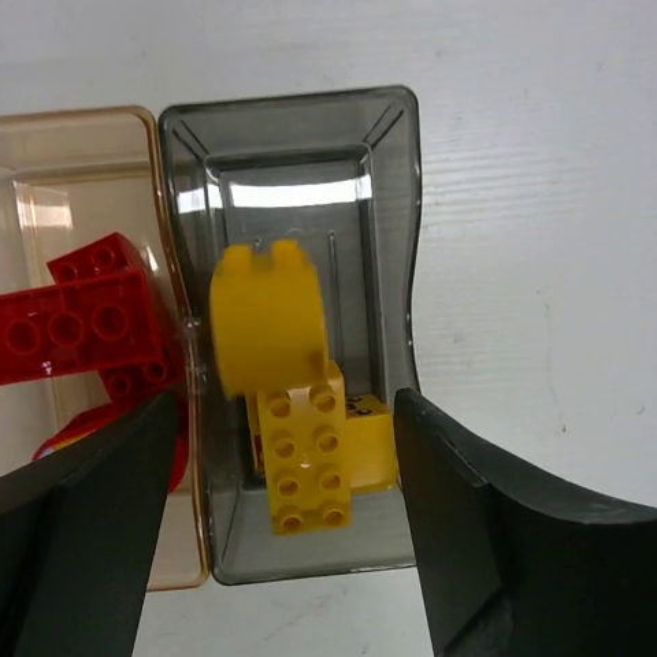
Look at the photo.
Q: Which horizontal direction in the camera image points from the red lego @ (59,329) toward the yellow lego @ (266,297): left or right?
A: right
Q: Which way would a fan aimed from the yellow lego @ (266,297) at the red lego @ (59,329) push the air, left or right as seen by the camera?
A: left
